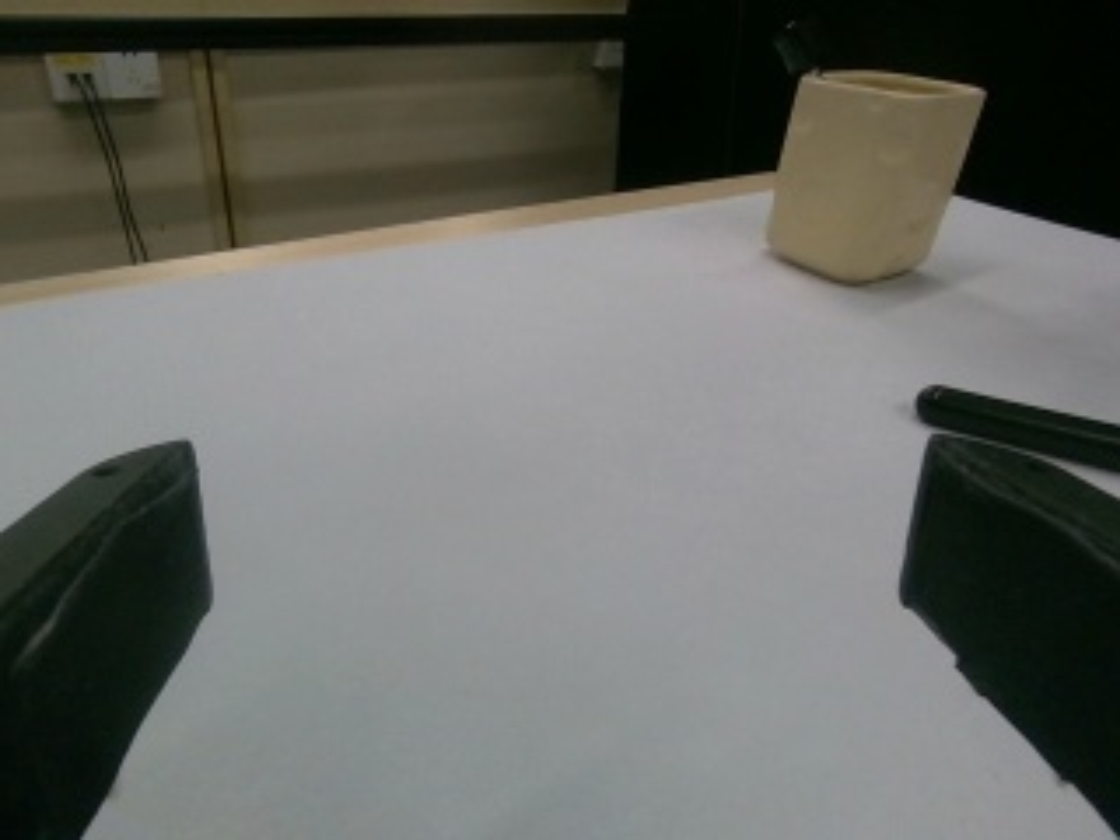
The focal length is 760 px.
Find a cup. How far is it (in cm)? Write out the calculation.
Pixel: (880, 134)
Edge pixels: (782, 153), (951, 195)
Size in pixels = sqrt((951 - 782)^2 + (195 - 153)^2) = 174 px
Real size ≈ 9.9 cm
Distance from the camera = focal length * real size / size in pixels = 760 * 9.9 / 174 = 43.2 cm
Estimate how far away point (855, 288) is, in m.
0.452
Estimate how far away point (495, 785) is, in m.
0.178
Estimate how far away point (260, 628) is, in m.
0.216
